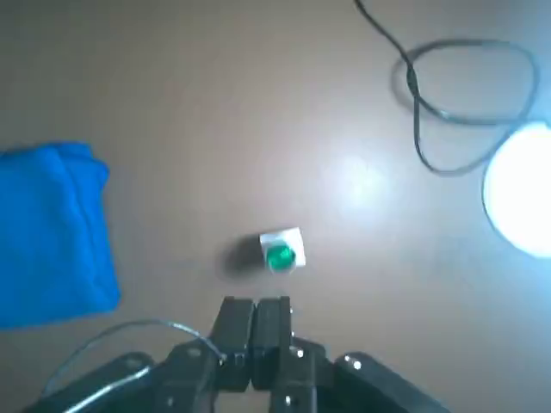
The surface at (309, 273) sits 13.6 in from the camera.
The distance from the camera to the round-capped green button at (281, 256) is 10.4 in.
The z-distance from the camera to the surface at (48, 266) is 12.8 in.
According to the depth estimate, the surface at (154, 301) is 13.9 in from the camera.
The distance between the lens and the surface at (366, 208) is 13.2 in.
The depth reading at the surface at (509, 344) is 13.5 in.
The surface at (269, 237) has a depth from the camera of 12.1 in.
